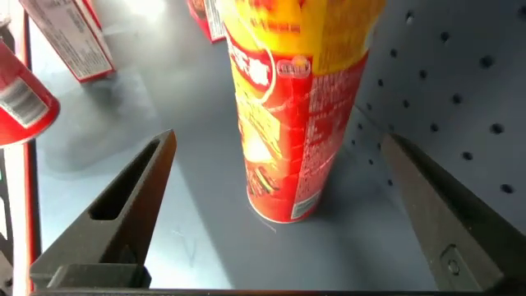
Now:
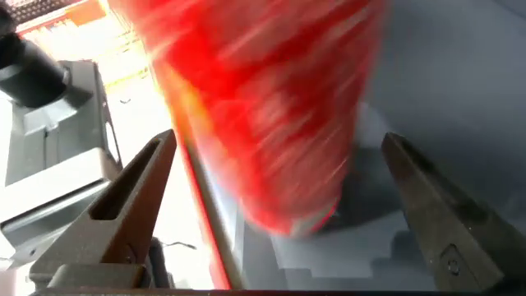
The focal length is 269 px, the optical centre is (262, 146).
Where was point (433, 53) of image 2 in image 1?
hidden
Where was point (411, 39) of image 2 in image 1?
hidden
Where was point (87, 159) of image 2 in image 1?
out of view
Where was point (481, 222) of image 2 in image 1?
on the gripper
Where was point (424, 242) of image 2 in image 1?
on the gripper
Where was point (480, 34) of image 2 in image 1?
hidden
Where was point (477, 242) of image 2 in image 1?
on the gripper
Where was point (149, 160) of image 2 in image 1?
on the gripper
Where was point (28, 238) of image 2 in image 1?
out of view
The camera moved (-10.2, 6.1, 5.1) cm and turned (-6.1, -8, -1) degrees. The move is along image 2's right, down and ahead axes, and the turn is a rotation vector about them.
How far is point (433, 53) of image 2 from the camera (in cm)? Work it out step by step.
In image 1: hidden, so can't triangulate
Depth: about 22.9 cm
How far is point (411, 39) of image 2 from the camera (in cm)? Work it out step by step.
In image 1: hidden, so can't triangulate
Depth: about 24.1 cm
